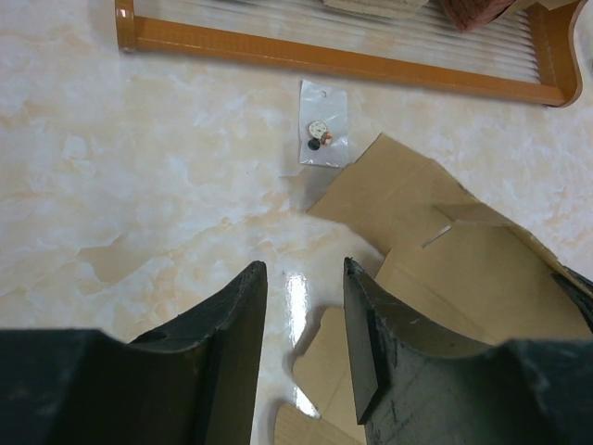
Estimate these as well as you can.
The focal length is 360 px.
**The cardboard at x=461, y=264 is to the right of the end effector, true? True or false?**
True.

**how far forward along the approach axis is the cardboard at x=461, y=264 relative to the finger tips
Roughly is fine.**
9 cm.

